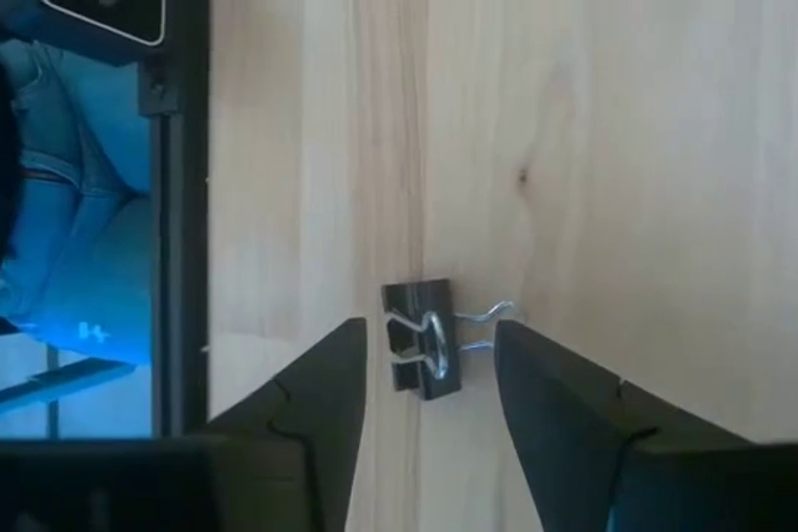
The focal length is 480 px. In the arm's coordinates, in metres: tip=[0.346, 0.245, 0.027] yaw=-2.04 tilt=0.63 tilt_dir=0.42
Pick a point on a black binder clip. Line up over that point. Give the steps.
Black binder clip: at (421, 318)
Where the gripper would land: (489, 331)
Offset right in the picture ≈ -0.016 m
Offset up in the picture ≈ 0.004 m
Picture right, in the arm's axes = (cos(yaw), sin(yaw)) = (cos(-2.04), sin(-2.04)) = (-0.452, -0.892)
Picture up, in the arm's axes = (-sin(yaw), cos(yaw)) = (0.892, -0.452)
Move = offset right * picture right + offset up * picture up = -0.016 * (-0.452, -0.892) + 0.004 * (0.892, -0.452) = (0.011, 0.012) m
Target = tip + move = (0.346, 0.245) + (0.011, 0.012) = (0.357, 0.257) m
Length of the move = sqrt(0.011^2 + 0.012^2) = 0.016 m
Lined up already (within 0.02 m)? 0.016 < 0.02, so yes
